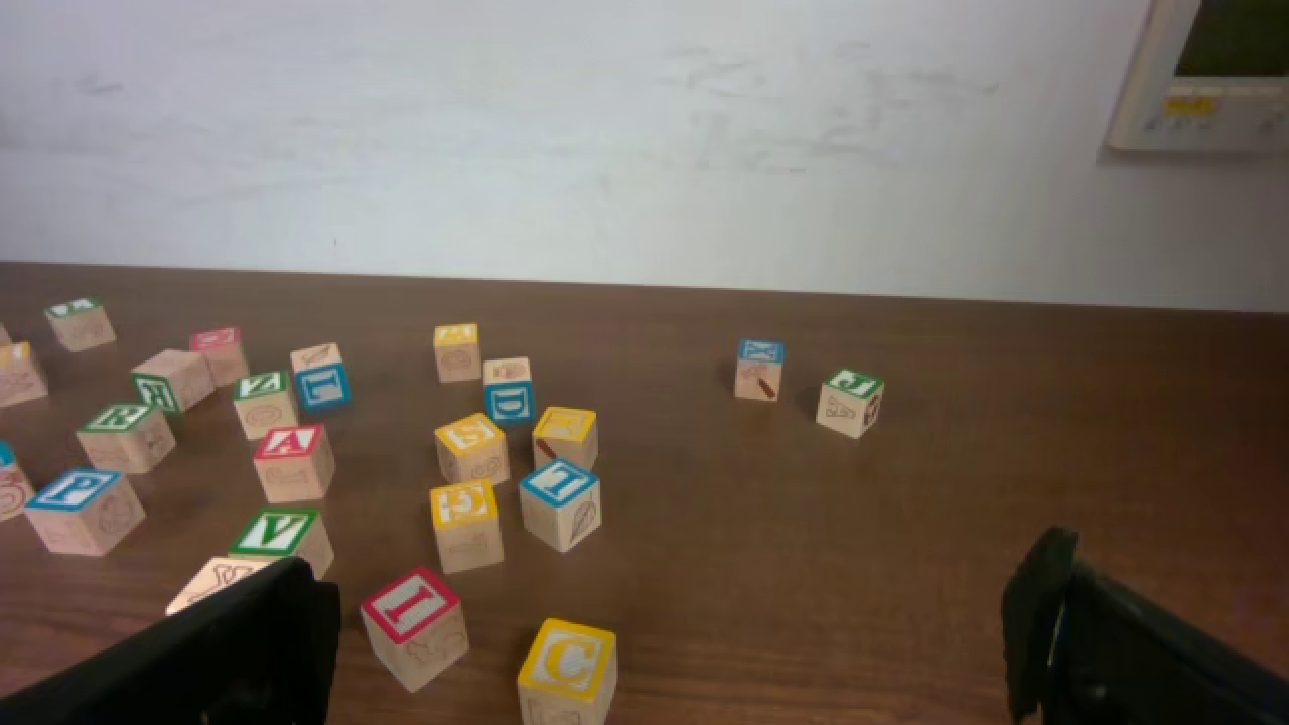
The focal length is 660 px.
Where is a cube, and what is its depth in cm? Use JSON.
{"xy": [413, 617], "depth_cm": 26.0}
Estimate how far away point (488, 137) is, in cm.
57.1
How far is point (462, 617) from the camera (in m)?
0.27
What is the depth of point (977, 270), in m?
0.59
